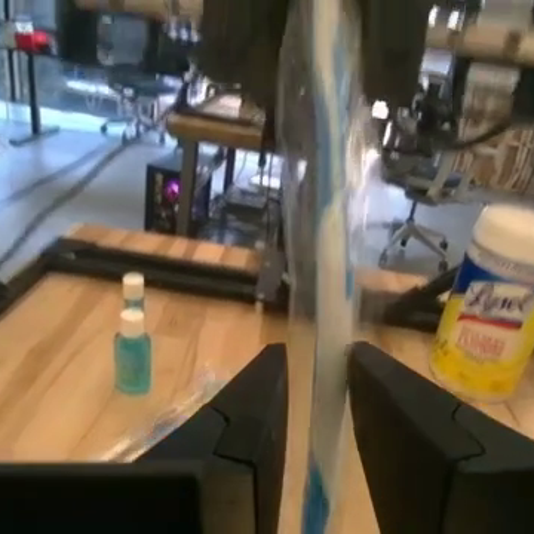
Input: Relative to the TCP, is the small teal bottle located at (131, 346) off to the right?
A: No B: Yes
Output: A: No
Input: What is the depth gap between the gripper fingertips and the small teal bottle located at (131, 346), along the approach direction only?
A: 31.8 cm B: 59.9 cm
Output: A: 31.8 cm
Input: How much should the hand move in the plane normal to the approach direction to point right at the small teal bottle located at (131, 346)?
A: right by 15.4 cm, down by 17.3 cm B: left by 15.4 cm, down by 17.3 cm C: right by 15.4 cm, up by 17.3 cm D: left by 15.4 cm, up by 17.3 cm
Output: B: left by 15.4 cm, down by 17.3 cm
